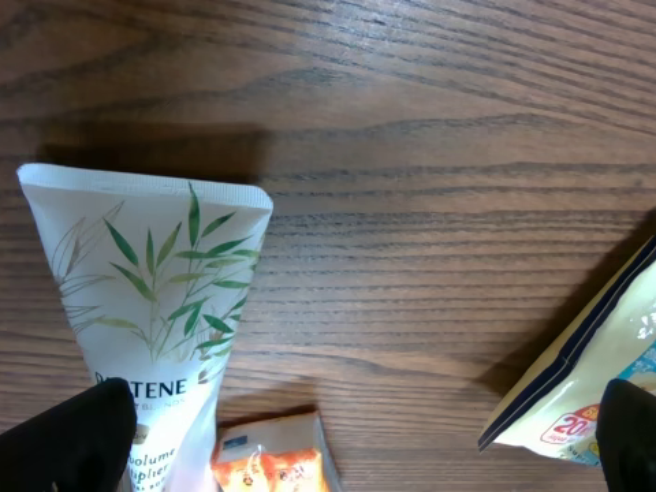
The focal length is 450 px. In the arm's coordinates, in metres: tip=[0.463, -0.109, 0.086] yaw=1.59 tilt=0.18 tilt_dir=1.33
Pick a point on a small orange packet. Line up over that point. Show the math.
Small orange packet: pixel (269, 458)
Where the gripper would land: (316, 222)
Offset right in the picture ≈ -0.027 m
Offset up in the picture ≈ -0.108 m
Picture right, in the arm's axes = (cos(yaw), sin(yaw)) = (cos(1.59), sin(1.59)) = (-0.019, 1.000)
Picture up, in the arm's axes = (-sin(yaw), cos(yaw)) = (-1.000, -0.019)
Move = offset right × picture right + offset up × picture up = -0.027 × (-0.019, 1.000) + (-0.108) × (-1.000, -0.019) = (0.109, -0.025) m
New position = tip + move = (0.463, -0.109) + (0.109, -0.025) = (0.572, -0.134) m
Distance to move = √(0.109² + (-0.025)²) = 0.112 m
Already lined up (within 0.02 m)? 0.112 ≥ 0.02, so no
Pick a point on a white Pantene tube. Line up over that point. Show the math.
White Pantene tube: pixel (152, 238)
Where the gripper would land: (316, 222)
Offset right in the picture ≈ -0.054 m
Offset up in the picture ≈ 0.010 m, after correcting for the viewing angle (in raw pixels, the point is below the landing spot)
Picture right, in the arm's axes = (cos(yaw), sin(yaw)) = (cos(1.59), sin(1.59)) = (-0.019, 1.000)
Picture up, in the arm's axes = (-sin(yaw), cos(yaw)) = (-1.000, -0.019)
Move = offset right × picture right + offset up × picture up = -0.054 × (-0.019, 1.000) + 0.010 × (-1.000, -0.019) = (-0.009, -0.054) m
New position = tip + move = (0.463, -0.109) + (-0.009, -0.054) = (0.454, -0.163) m
Distance to move = √((-0.009)² + (-0.054)²) = 0.055 m
Already lined up (within 0.02 m)? 0.055 ≥ 0.02, so no
